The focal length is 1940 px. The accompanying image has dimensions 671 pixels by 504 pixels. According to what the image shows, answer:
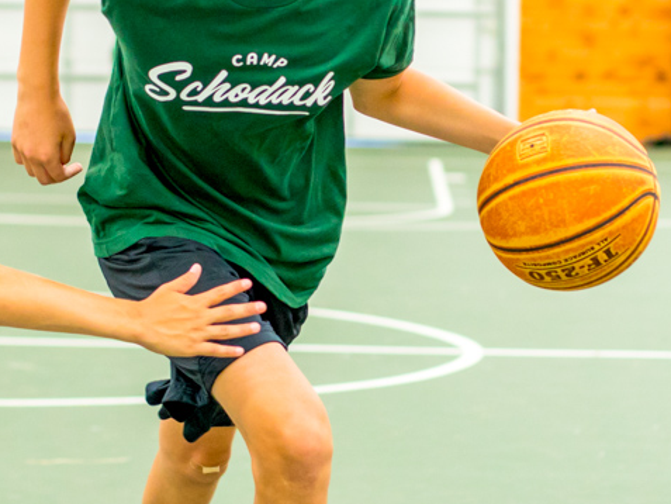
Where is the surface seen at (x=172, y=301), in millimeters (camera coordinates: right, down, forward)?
(-224, 69, 2668)

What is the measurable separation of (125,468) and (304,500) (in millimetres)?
1924

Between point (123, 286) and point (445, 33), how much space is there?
567 inches

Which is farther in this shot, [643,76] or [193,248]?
[643,76]

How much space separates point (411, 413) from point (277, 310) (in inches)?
89.9

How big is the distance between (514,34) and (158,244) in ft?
47.3

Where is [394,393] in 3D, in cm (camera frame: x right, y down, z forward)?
(17, 42, 578)

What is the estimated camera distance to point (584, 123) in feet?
11.4

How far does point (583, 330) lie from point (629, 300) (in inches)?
33.3

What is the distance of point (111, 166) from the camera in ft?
10.7

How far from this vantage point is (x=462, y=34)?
17.4 metres

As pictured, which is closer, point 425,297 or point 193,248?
point 193,248

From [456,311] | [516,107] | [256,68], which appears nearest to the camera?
[256,68]

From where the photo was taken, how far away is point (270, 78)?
3.10 m

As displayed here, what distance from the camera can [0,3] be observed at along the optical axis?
17.1m

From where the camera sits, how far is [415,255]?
30.1ft

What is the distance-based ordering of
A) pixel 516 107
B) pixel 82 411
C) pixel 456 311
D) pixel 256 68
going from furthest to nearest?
pixel 516 107, pixel 456 311, pixel 82 411, pixel 256 68

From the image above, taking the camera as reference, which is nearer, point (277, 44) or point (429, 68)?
point (277, 44)

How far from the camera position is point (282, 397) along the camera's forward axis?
281 centimetres

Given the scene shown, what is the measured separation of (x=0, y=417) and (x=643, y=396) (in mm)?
1920

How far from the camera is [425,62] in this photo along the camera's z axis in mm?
17326

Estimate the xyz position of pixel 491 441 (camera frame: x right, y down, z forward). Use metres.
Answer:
(0.41, 0.49, 5.17)

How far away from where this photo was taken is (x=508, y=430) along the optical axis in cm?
532
